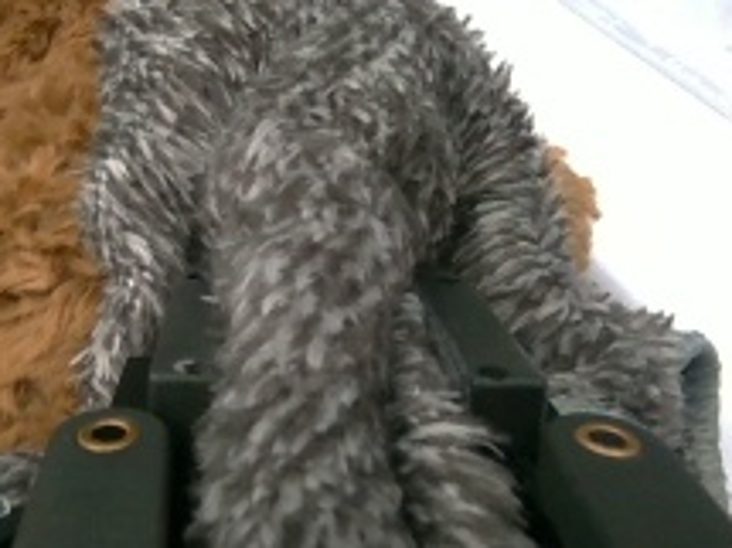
Operator: From where this photo was taken, how far away is the grey cloth seen at [321, 161]?
Robot: 0.087 m
Operator: Answer this for the image: the spot at [679, 260] closer to the camera than the spot at [389, 274]? True or false?
Robot: false
Operator: Estimate the distance from the camera to the spot at [529, 287].
Robot: 0.113 m
Operator: Can you tell me whether the spot at [284, 471] or the spot at [393, 83] is closer to the camera?
Robot: the spot at [284, 471]
Operator: Is it more than 0.063 m from the camera to the spot at [403, 382]? True or false?
Robot: true
Operator: distance the spot at [679, 260] and the grey cloth seen at [321, 161]
Robot: 0.170 m
Operator: The spot at [529, 287] to the spot at [393, 83], how far?
Robot: 0.037 m
Operator: how far the spot at [403, 382] from the spot at [284, 471]
Robot: 0.021 m
